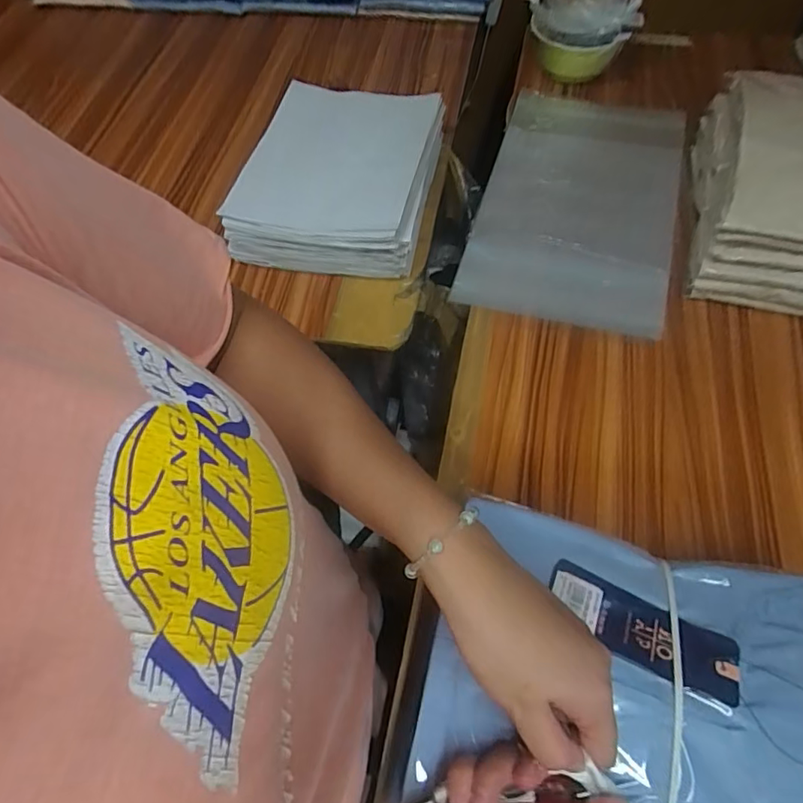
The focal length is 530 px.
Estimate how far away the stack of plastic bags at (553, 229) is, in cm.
65.3
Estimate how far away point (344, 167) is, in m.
0.622
